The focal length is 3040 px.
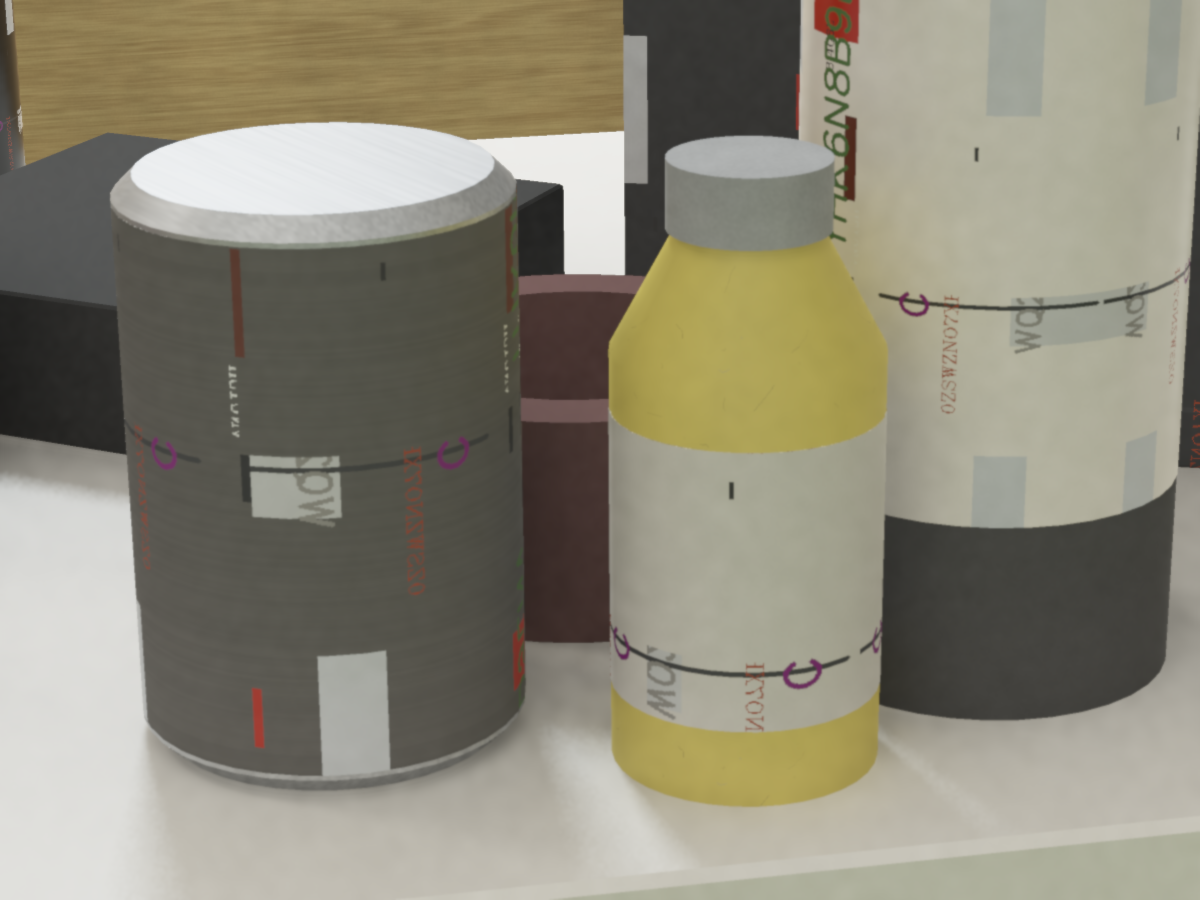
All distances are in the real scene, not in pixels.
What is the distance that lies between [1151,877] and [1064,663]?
5.2 cm

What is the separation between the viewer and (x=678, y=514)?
537mm

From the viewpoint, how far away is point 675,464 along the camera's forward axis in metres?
0.535

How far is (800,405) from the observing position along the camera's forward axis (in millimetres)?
528

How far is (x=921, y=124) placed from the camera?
55.1 cm

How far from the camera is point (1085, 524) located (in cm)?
57.6

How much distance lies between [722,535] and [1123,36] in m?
0.115

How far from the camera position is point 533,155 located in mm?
1000

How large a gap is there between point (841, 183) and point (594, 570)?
0.332 ft

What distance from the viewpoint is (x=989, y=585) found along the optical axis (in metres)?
0.577

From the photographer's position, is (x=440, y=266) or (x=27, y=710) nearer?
(x=440, y=266)

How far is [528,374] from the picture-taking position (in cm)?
69.6

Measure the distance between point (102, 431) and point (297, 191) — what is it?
20.9cm

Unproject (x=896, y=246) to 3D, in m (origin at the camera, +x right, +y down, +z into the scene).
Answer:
(0.055, -0.038, 0.562)

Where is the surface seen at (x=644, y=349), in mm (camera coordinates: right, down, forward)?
(8, -18, 536)

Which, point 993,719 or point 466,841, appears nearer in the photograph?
point 466,841
